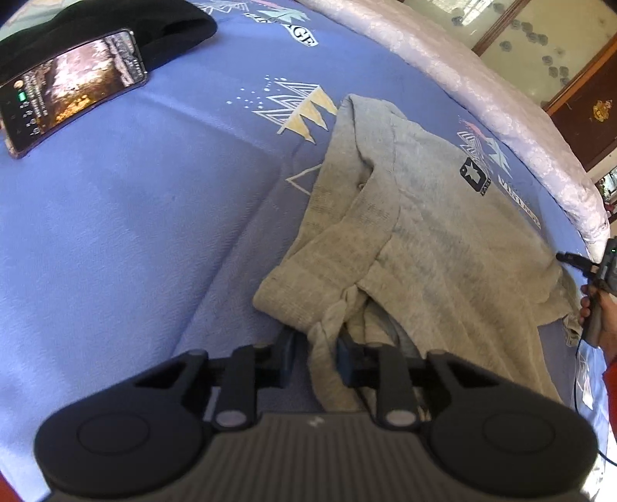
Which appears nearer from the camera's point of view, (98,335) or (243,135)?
(98,335)

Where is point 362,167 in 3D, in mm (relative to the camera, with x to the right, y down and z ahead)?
(40, -88, 246)

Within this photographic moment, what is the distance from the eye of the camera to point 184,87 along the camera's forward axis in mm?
234

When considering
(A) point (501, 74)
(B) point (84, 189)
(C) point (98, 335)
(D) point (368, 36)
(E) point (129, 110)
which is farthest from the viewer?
(A) point (501, 74)

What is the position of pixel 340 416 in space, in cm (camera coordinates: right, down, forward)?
(0.5, 3.5, 6.1)

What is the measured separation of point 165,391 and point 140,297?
10.1 cm

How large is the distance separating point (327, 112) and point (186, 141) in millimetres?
176

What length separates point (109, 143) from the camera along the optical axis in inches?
6.84

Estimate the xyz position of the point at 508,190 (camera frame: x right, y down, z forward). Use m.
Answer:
(0.392, -0.155, 0.484)

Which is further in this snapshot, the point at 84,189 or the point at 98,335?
the point at 84,189

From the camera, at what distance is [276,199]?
0.217 meters

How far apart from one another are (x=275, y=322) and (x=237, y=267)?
1.67 inches

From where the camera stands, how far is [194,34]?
9.38 inches

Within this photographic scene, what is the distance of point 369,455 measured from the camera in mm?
48

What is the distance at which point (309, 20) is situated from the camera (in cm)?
48.0

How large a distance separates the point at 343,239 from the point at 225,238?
0.079 metres

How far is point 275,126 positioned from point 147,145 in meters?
0.124

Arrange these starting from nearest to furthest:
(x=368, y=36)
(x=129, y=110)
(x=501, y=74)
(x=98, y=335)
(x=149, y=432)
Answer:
(x=149, y=432) < (x=98, y=335) < (x=129, y=110) < (x=368, y=36) < (x=501, y=74)

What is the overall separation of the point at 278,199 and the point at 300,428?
186 millimetres

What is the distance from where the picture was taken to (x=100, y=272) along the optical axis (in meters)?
0.138

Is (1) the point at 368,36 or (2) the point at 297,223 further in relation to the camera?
(1) the point at 368,36

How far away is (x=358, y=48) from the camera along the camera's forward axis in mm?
497

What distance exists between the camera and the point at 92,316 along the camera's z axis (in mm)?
125
